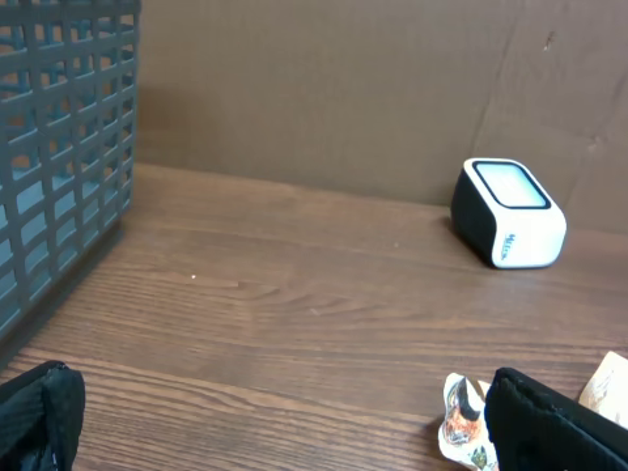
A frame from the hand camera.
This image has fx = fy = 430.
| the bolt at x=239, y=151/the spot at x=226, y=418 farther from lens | can't see any bolt |
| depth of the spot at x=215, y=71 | 56.5 cm |
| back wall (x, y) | x=385, y=79 |
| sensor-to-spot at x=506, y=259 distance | 48.2 cm |
